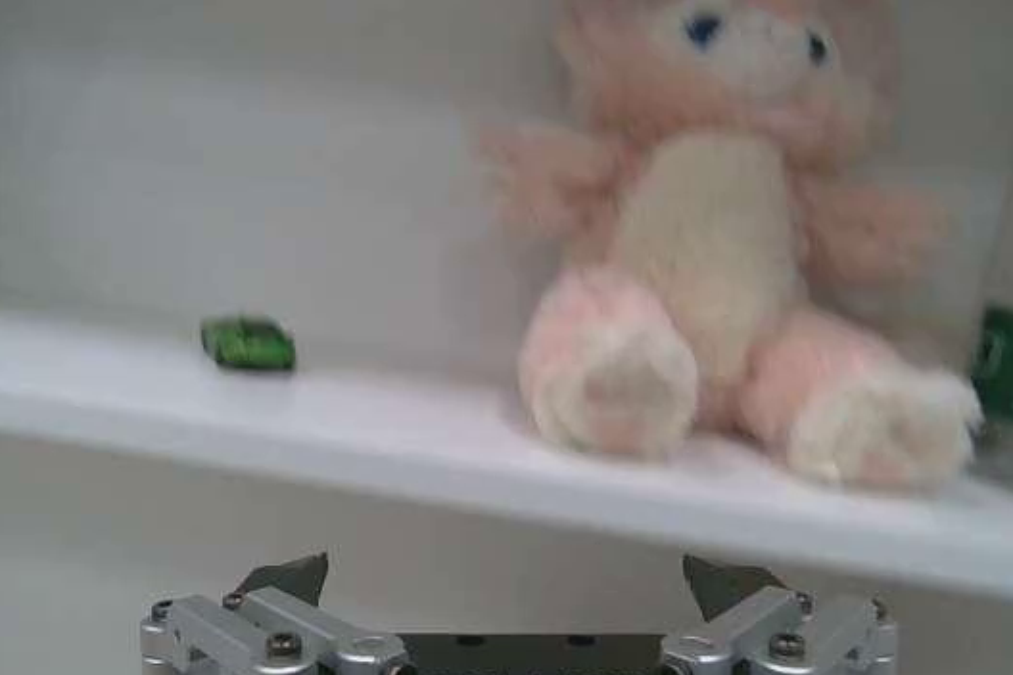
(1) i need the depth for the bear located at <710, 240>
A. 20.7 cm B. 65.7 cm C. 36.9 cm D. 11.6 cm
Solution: C
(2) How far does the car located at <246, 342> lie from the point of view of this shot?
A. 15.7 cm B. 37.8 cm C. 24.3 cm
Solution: B
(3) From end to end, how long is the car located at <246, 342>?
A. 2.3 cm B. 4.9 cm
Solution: B
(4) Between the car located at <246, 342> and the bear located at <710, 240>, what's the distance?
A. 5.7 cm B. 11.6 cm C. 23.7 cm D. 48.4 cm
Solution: C
